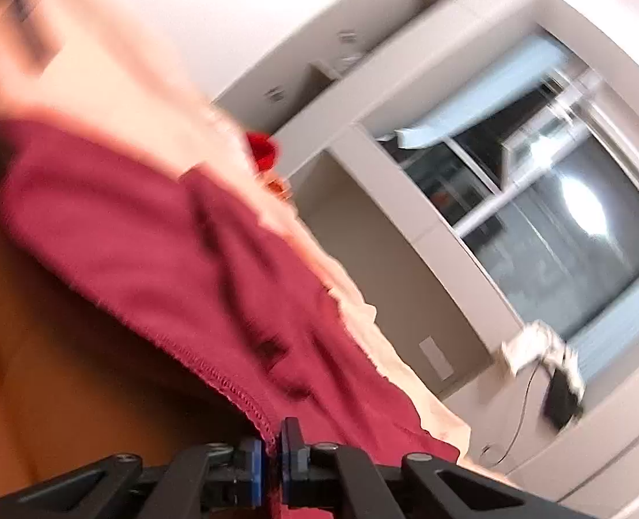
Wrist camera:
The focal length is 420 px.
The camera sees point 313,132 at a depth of 2261 mm.
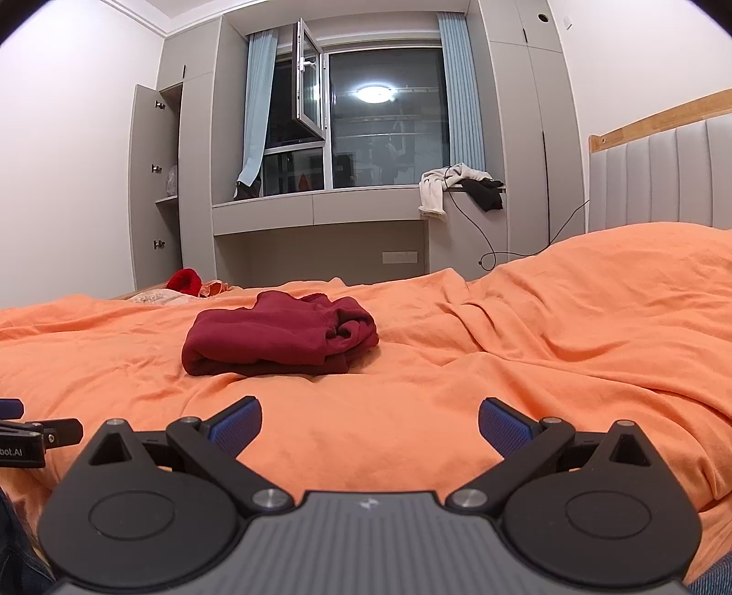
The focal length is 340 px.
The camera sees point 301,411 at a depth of 265 mm.
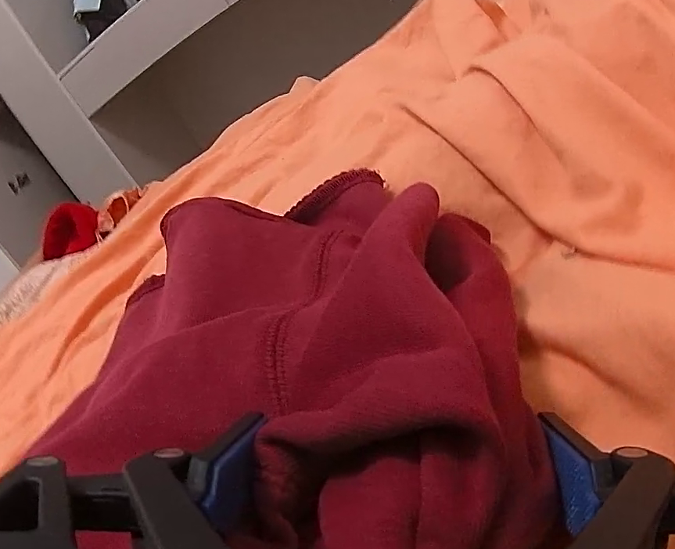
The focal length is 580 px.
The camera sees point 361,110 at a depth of 494 mm.
